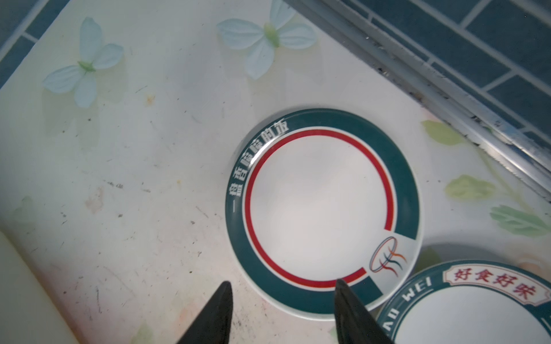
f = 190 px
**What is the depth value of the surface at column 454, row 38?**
The depth is 20.6 centimetres.

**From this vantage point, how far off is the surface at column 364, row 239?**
The surface at column 364, row 239 sits about 19.0 centimetres away.

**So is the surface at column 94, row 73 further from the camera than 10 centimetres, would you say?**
yep

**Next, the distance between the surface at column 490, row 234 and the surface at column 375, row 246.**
It's about 10.3 centimetres.

